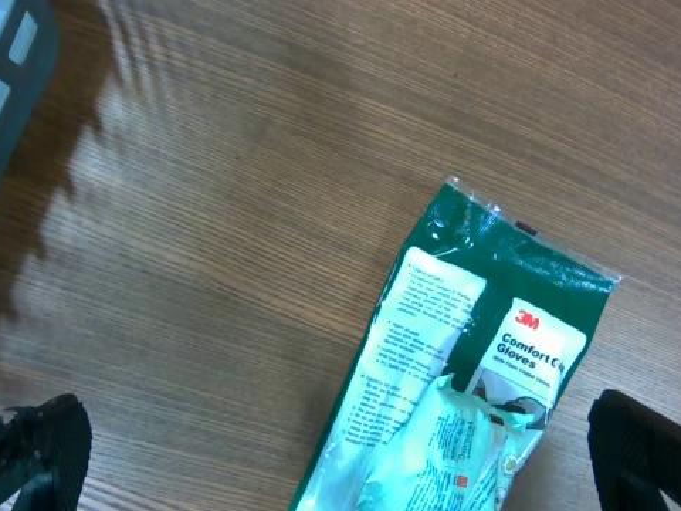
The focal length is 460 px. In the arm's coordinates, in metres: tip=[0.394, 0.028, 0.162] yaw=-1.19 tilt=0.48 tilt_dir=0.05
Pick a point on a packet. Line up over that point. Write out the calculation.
Packet: at (493, 303)
Where the gripper would land: (298, 313)
Error right in the picture ~ 0.114 m
Error up in the picture ~ 0.007 m
Picture right, in the arm's axes = (cos(yaw), sin(yaw)) = (cos(-1.19), sin(-1.19)) = (0.372, -0.928)
Picture up, in the arm's axes = (-sin(yaw), cos(yaw)) = (0.928, 0.372)
Move = error right * picture right + error up * picture up = 0.114 * (0.372, -0.928) + 0.007 * (0.928, 0.372) = (0.049, -0.103) m
Goal = tip + move = (0.394, 0.028) + (0.049, -0.103) = (0.443, -0.075) m
Distance to move = sqrt(0.049**2 + (-0.103)**2) = 0.114 m
Lined up before the move (within 0.02 m)? 0.114 >= 0.02, so no
